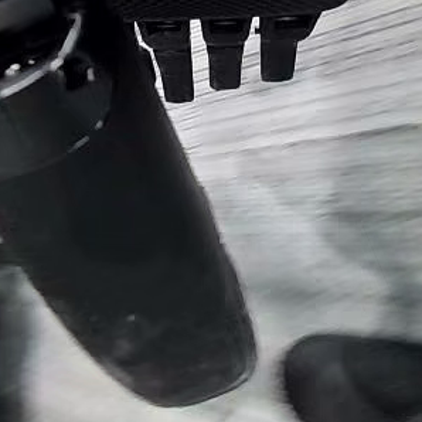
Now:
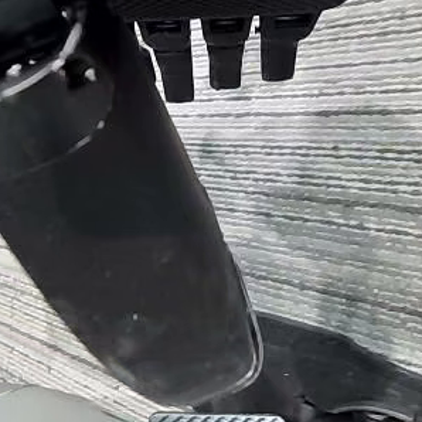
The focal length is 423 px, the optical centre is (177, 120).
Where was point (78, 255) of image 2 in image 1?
on the gripper
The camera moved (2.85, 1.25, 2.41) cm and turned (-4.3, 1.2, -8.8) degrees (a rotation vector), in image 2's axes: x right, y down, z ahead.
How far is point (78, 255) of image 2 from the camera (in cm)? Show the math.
Match in image 1: it moves with the camera, so can't triangulate
Estimated depth ~ 7.4 cm
